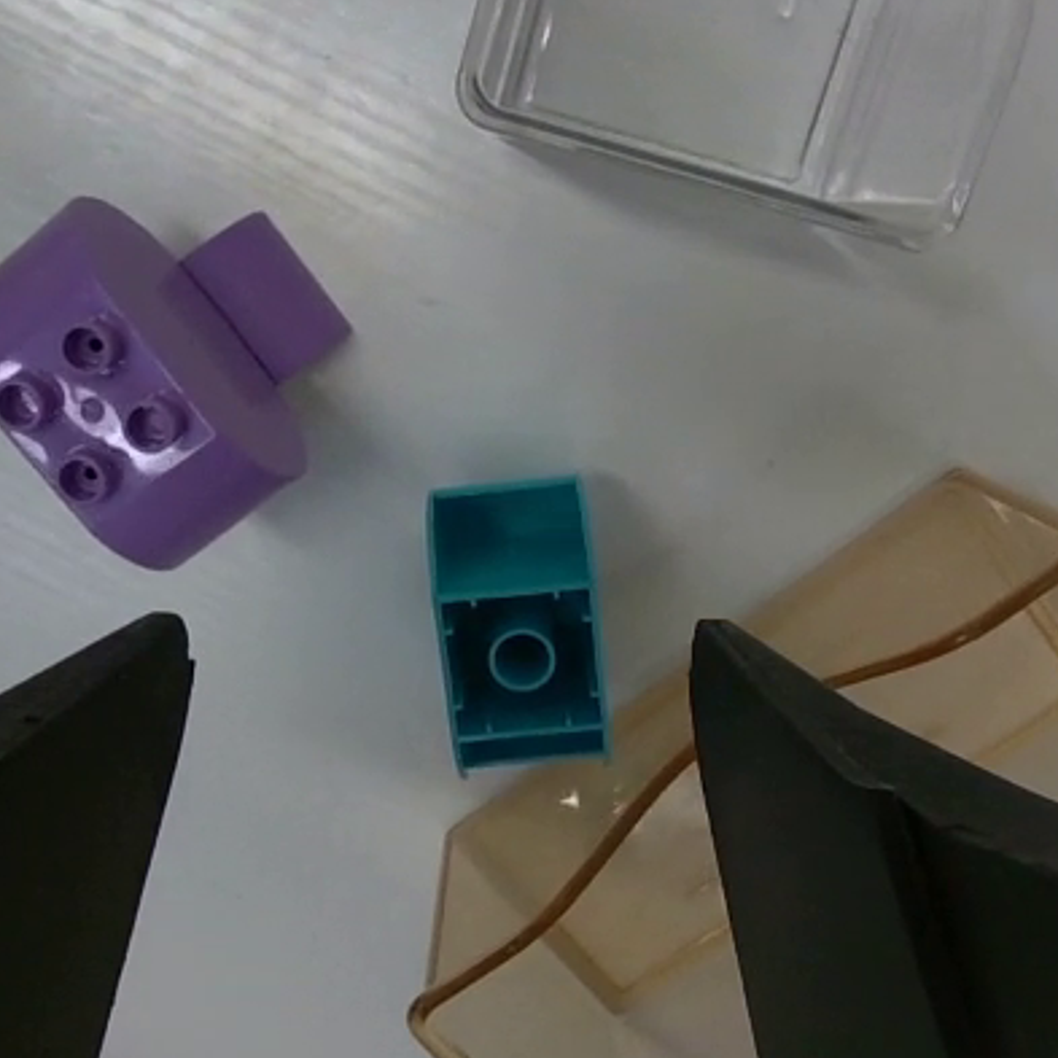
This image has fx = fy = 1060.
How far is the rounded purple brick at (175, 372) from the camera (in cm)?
17.7
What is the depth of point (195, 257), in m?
0.210
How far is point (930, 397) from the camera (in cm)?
23.2
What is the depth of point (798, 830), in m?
0.098
